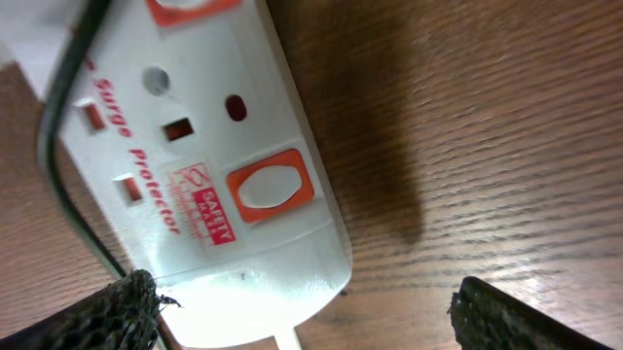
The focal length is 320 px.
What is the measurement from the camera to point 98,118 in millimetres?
84

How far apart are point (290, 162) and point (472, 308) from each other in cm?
6.4

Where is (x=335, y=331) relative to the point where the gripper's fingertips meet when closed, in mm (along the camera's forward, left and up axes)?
(32, -11, -29)

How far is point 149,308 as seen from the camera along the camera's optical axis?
0.09 meters

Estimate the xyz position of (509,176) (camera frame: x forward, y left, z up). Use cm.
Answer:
(10.1, -6.5, -0.1)

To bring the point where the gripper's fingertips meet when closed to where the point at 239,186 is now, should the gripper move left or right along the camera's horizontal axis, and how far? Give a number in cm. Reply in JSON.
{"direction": "left", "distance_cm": 1.8}

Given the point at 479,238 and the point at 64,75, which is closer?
the point at 64,75

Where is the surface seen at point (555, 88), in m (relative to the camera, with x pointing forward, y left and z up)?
(0.092, -0.073, 0.025)

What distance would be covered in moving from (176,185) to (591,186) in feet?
0.42

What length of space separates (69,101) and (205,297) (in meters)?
0.07

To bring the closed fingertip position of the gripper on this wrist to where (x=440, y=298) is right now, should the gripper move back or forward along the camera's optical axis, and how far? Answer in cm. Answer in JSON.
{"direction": "forward", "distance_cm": 2.3}

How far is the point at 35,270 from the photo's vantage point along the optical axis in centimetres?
13.7

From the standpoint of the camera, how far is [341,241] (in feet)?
0.31

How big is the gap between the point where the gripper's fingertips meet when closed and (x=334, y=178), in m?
0.04

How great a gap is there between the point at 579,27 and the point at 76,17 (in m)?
0.13

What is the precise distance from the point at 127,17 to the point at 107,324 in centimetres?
7.2

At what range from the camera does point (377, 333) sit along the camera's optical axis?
12.6 centimetres

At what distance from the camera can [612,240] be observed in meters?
0.10

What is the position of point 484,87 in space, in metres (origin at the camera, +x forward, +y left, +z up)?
(0.094, -0.053, 0.026)

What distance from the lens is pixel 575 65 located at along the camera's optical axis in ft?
0.29

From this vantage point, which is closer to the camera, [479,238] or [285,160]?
[285,160]

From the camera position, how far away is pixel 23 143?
11.9 cm

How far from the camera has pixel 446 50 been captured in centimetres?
9.2

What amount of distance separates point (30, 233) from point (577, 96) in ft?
0.67
